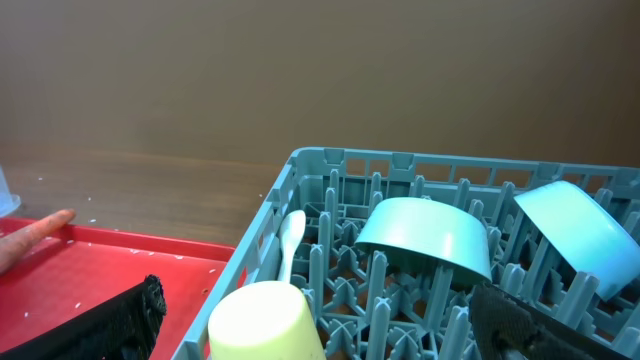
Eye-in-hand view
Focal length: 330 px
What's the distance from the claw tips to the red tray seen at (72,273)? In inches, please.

15

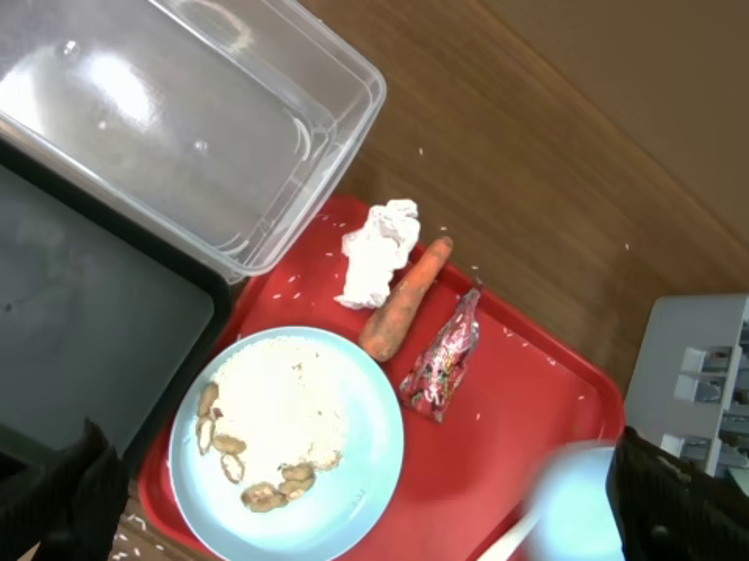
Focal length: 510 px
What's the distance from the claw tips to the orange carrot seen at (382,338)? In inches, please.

13

